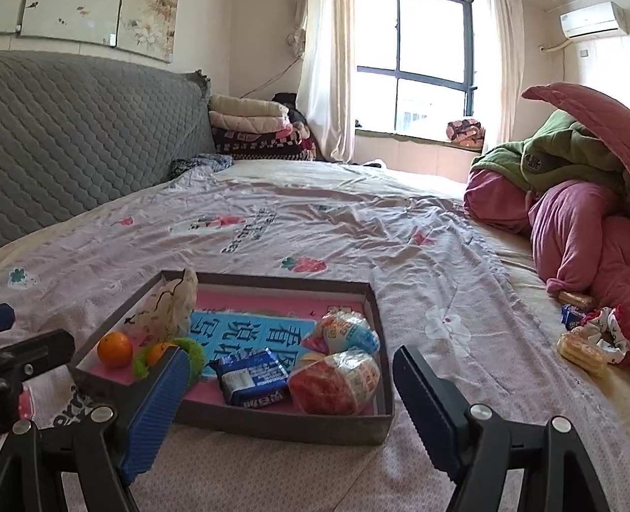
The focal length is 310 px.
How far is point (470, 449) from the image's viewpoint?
6.1 centimetres

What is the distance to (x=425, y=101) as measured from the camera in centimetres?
309.4

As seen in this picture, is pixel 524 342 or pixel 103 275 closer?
pixel 524 342

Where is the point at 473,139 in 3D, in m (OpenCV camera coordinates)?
(1.542, -1.126, 2.580)

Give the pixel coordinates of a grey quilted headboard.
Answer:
(19, 140)

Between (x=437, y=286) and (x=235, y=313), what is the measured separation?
314 millimetres

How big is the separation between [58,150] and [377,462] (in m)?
1.06

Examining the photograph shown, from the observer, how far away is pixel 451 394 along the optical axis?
8.0 cm

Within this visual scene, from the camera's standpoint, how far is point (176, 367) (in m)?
0.10

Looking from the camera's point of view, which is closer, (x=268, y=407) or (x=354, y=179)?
(x=268, y=407)

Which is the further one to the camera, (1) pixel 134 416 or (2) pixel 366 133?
(2) pixel 366 133

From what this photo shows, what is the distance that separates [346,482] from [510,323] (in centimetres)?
32.0

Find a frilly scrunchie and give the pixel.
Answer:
[604, 331]

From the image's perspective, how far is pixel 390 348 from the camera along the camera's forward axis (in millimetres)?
333

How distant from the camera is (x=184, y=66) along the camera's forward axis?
5.606ft

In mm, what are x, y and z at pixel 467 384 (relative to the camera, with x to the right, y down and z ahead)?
(160, 131, 275)

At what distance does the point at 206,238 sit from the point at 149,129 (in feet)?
3.00

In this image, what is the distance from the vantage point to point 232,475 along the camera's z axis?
0.584ft

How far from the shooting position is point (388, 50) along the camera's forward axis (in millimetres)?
2906
